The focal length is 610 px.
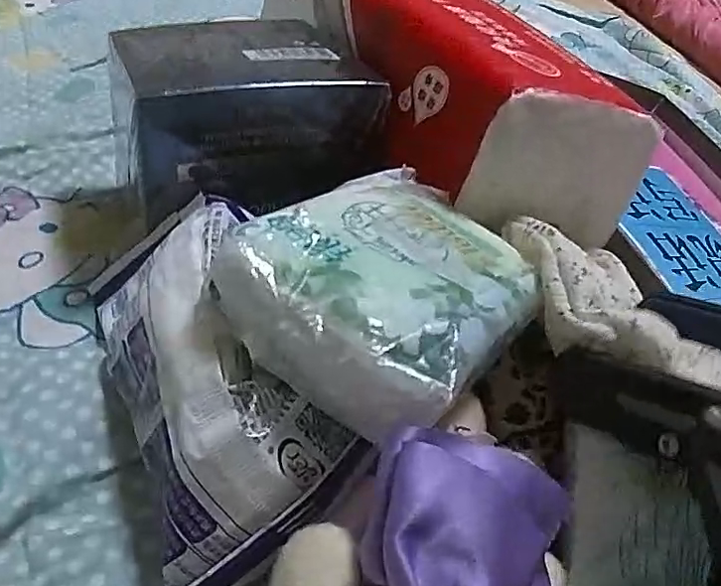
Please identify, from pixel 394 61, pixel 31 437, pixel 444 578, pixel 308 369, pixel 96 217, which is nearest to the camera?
pixel 444 578

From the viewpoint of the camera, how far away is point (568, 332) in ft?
0.448

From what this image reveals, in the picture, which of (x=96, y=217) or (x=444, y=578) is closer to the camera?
(x=444, y=578)

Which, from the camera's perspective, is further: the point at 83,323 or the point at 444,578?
the point at 83,323

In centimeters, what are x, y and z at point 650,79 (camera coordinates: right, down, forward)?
(29.2, -23.9, 55.6)

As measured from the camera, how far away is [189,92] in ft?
0.510

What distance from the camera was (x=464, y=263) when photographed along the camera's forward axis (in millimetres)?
135

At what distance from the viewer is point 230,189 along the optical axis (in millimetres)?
179

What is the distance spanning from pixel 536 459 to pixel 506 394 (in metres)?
0.018

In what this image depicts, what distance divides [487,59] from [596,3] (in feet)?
2.592

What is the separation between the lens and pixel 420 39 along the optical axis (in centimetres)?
17.9

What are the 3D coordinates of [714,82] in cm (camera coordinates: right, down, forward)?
(49.5, -34.0, 74.0)

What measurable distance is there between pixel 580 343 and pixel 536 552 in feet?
0.171

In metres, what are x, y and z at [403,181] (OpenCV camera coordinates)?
(0.012, -0.031, 0.164)

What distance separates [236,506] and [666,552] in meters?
0.092

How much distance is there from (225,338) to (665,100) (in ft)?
1.398

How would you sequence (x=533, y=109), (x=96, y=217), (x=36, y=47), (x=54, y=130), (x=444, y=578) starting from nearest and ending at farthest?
(x=444, y=578) → (x=533, y=109) → (x=96, y=217) → (x=54, y=130) → (x=36, y=47)

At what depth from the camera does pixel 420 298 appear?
11.8cm

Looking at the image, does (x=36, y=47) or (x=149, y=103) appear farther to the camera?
(x=36, y=47)

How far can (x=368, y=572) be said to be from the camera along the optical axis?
0.093 meters

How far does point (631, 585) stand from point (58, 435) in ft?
0.460

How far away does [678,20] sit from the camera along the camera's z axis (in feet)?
2.507

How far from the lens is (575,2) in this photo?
72.1 cm
